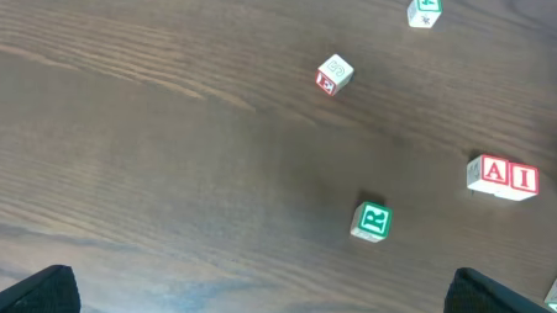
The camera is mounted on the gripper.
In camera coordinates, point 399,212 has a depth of 436 mm.
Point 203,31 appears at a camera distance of 495 mm.
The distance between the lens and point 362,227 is 399 mm.
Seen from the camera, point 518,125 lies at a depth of 483 mm.
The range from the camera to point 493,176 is 425 mm.
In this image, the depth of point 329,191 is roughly 438 mm.
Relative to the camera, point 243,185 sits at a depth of 433 mm.
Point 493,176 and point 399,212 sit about 102 mm from each other.
